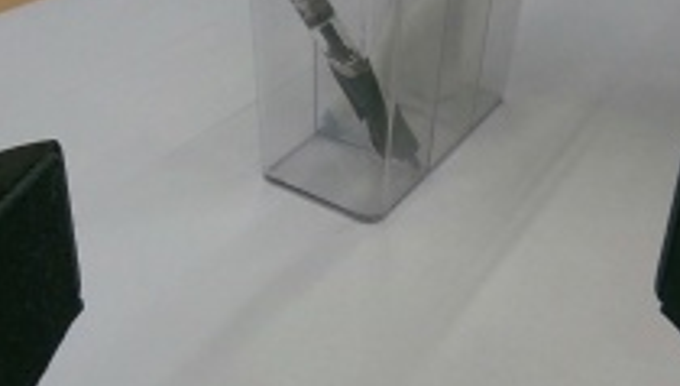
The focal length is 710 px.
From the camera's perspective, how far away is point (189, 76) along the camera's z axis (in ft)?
1.250

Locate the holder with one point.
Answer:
[386, 47]

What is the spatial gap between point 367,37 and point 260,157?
0.332 ft

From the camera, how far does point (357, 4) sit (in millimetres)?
229

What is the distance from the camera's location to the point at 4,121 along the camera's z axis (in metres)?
0.342

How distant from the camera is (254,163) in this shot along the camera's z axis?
0.313 metres

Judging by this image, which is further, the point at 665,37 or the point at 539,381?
the point at 665,37

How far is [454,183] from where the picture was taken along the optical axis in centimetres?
30.3

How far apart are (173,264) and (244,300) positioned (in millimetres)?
34

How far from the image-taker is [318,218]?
0.282 meters

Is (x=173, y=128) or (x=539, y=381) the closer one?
(x=539, y=381)

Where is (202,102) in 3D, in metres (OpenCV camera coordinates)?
(-0.070, -0.046, 0.357)

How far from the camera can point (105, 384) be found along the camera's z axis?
0.705ft

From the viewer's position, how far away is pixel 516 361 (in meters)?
0.223

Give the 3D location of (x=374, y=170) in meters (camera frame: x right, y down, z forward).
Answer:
(0.012, -0.008, 0.266)

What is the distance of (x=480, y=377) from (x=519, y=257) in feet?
0.198

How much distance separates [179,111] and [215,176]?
6.1 cm

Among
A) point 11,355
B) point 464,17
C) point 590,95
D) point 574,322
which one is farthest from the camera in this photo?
point 590,95
